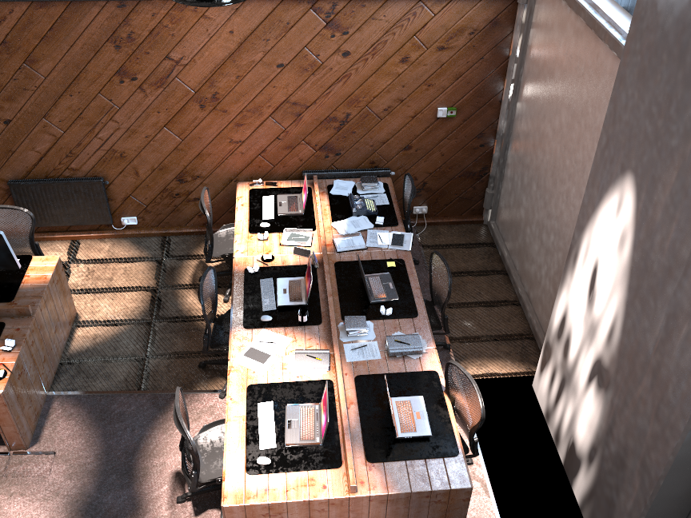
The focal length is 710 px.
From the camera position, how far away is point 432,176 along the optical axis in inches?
327

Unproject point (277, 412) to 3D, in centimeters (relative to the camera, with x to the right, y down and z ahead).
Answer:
(-52, 117, 540)

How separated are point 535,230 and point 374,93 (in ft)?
7.31

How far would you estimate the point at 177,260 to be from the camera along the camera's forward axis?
8.05 metres

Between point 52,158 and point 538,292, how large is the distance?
534 centimetres

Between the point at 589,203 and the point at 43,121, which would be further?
the point at 43,121

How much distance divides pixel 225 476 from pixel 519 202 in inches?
172

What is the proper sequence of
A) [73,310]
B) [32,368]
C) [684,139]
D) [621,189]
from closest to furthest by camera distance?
[684,139], [621,189], [32,368], [73,310]

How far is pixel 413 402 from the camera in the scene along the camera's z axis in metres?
5.44

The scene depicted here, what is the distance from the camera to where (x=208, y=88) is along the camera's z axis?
7389 mm

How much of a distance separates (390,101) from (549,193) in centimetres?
202

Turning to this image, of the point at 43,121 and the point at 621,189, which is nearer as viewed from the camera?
the point at 621,189

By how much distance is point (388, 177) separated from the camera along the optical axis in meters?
8.14

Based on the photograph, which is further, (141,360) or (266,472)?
(141,360)

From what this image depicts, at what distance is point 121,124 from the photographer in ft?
24.8

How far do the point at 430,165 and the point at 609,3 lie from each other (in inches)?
116

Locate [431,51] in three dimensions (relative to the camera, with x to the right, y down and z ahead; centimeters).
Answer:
(89, -214, 736)

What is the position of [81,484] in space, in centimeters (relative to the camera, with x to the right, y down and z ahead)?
(-214, 183, 573)

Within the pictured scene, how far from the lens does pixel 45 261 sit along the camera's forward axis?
22.3 feet

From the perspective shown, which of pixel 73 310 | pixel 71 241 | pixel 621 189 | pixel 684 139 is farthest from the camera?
pixel 71 241

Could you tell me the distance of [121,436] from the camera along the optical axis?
611 cm

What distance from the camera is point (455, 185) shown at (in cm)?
841

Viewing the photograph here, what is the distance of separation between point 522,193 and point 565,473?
2.98m
